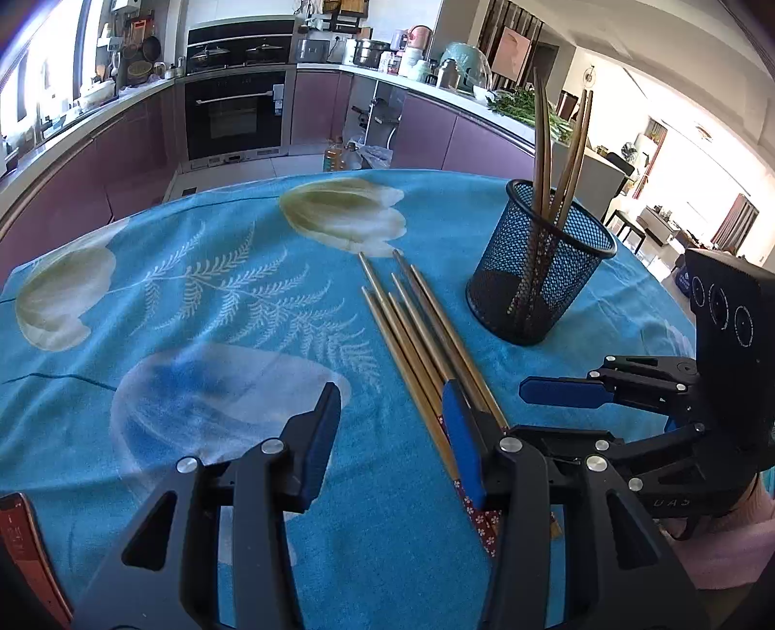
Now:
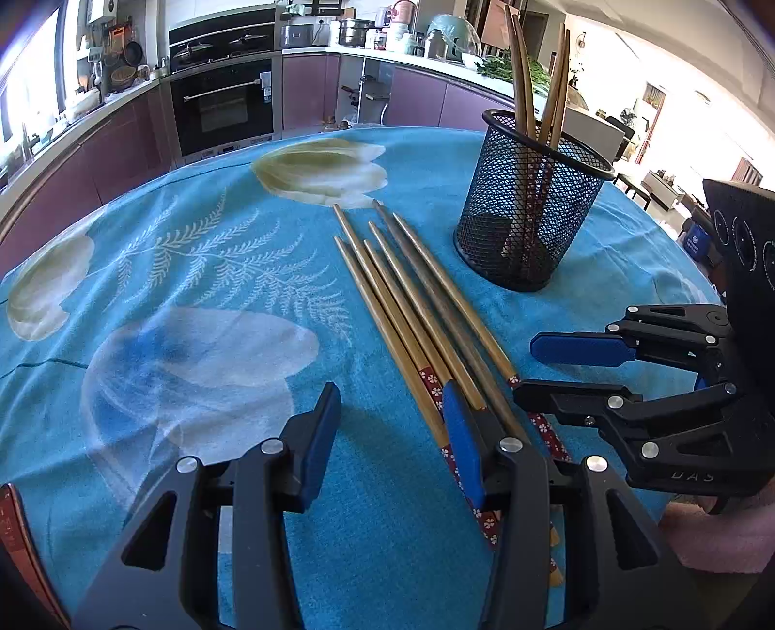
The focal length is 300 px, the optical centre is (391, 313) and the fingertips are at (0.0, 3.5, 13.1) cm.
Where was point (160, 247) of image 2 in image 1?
[190, 277]
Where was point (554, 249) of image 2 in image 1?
[554, 310]
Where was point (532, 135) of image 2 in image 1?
[546, 208]
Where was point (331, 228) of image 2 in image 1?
[357, 277]
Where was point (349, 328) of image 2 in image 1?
[377, 376]
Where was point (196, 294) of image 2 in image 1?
[232, 331]
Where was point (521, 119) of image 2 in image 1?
[538, 191]
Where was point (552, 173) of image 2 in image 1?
[559, 246]
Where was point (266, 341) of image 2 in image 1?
[304, 383]
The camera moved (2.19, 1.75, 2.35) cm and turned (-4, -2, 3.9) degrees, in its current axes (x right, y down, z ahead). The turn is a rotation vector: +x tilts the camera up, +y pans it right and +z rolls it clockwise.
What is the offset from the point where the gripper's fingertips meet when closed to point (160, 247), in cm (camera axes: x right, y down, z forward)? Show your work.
Same point in image 1: (190, 277)
Lens distortion: too large to triangulate
Depth ~ 16.4 cm
Right of the camera ~ -16.6 cm
Down from the camera ~ -4.7 cm
Offset = (right, down, depth) - fingertips = (-16.6, -4.7, 16.4) - (0.0, 3.5, 13.1) = (-16.6, -8.2, 3.3) cm
Between the fingers? no
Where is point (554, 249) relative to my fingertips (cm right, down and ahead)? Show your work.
Same point in image 1: (554, 310)
Lens distortion: too large to triangulate
Depth ~ 16.4 cm
Right of the camera ~ 10.2 cm
Down from the camera ~ -4.0 cm
Offset = (right, down, depth) - fingertips = (10.2, -4.0, 16.4) - (0.0, 3.5, 13.1) = (10.2, -7.5, 3.3) cm
Between the fingers? no
